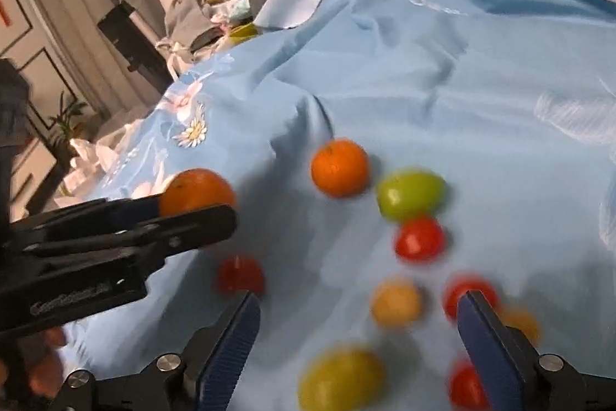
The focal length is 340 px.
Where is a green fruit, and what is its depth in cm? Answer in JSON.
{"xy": [407, 193], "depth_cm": 19.8}
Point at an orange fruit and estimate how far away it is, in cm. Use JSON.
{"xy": [339, 166], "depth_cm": 22.5}
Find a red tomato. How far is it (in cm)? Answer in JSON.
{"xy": [419, 241], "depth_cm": 18.3}
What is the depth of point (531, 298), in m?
0.160
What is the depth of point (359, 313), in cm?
18.3
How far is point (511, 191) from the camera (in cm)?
20.7
